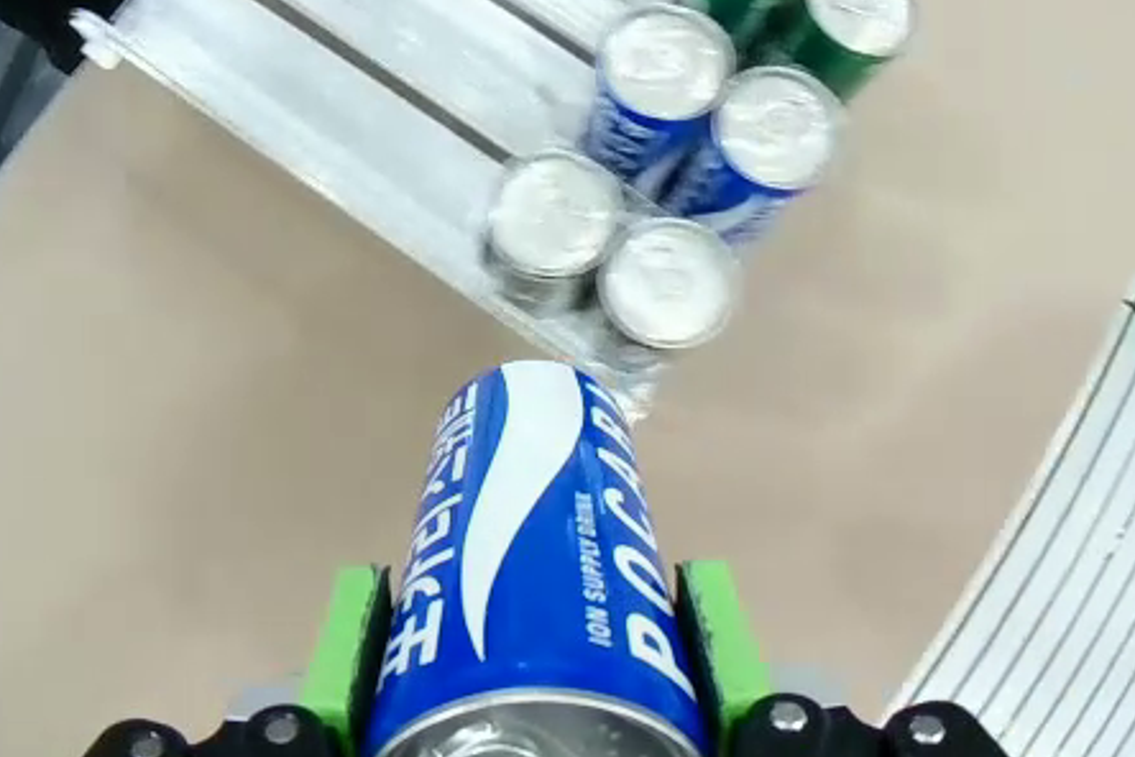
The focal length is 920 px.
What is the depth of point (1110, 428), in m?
0.62
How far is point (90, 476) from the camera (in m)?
0.46
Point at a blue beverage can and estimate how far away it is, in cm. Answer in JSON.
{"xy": [538, 742], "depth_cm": 10.4}
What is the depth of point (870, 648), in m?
0.46
